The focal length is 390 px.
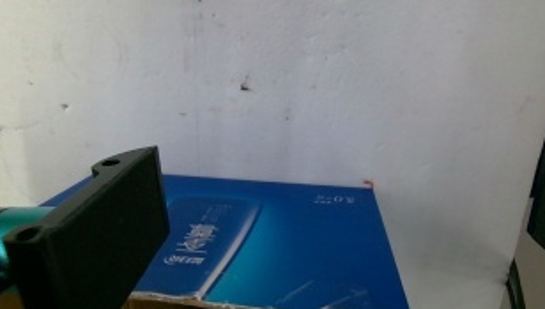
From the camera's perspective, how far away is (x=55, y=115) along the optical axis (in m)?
0.350

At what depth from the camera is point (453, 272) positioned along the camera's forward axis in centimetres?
35.6

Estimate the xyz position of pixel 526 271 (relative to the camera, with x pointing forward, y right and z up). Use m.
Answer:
(1.089, 0.775, -0.357)

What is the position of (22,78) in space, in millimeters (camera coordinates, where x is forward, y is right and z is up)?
(343, -207, 63)

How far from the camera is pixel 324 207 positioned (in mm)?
296

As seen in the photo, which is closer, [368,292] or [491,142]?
[368,292]

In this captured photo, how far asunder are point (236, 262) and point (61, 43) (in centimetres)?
23.8

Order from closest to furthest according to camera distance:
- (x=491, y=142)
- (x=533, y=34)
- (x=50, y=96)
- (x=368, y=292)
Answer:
1. (x=368, y=292)
2. (x=533, y=34)
3. (x=491, y=142)
4. (x=50, y=96)

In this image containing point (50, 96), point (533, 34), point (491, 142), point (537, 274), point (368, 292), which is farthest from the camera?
point (537, 274)

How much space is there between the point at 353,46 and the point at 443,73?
77 millimetres

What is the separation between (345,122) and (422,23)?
0.323 feet

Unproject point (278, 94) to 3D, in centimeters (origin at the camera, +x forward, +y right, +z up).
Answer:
(32.1, 0.6, 5.0)

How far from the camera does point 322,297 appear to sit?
19.4 centimetres

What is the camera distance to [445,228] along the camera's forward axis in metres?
0.342

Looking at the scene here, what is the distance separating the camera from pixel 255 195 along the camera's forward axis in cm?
31.5

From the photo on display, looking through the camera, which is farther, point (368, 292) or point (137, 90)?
point (137, 90)

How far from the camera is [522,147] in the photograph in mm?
311

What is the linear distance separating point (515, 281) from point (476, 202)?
0.304ft

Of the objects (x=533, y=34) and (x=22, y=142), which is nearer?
(x=533, y=34)

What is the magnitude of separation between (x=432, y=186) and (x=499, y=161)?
62 mm

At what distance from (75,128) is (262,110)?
0.164 m

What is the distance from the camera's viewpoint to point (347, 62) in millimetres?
306

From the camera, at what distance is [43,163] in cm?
36.5
